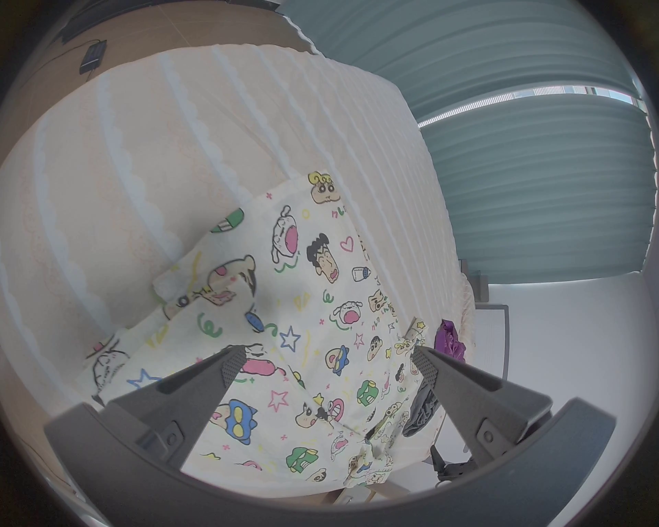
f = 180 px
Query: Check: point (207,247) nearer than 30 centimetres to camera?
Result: yes
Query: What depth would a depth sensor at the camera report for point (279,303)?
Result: 16.9 centimetres from the camera.
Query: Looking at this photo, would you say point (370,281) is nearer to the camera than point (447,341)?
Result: yes
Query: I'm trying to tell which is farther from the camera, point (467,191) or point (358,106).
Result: point (467,191)
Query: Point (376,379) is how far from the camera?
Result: I'd estimate 28.3 centimetres.
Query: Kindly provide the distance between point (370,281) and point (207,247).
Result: My estimate is 23.3 centimetres.
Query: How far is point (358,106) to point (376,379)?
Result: That's roughly 59.3 centimetres.
